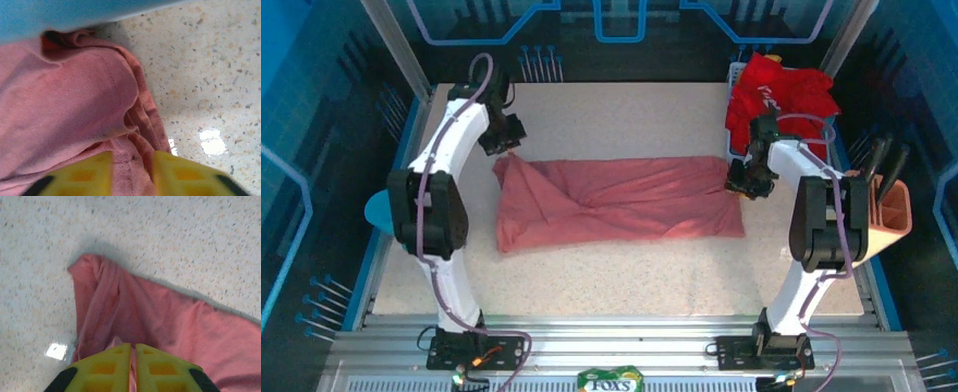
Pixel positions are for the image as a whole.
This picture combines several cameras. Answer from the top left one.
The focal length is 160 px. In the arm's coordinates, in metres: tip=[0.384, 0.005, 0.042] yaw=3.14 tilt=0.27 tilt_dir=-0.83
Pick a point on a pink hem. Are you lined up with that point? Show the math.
Pink hem: pixel (81, 106)
Where the gripper would land: (135, 153)
Offset right in the picture ≈ -0.039 m
Offset up in the picture ≈ 0.025 m
Picture right, in the arm's axes = (cos(yaw), sin(yaw)) = (cos(3.14), sin(3.14)) = (-1.000, 0.002)
Picture up, in the arm's axes = (-sin(yaw), cos(yaw)) = (-0.002, -1.000)
Move = offset right × picture right + offset up × picture up = -0.039 × (-1.000, 0.002) + 0.025 × (-0.002, -1.000) = (0.039, -0.025) m
New position = tip + move = (0.384, 0.005) + (0.039, -0.025) = (0.423, -0.020) m
Distance to move = √(0.039² + (-0.025)²) = 0.046 m
Lined up (within 0.02 m)? 0.046 ≥ 0.02, so no
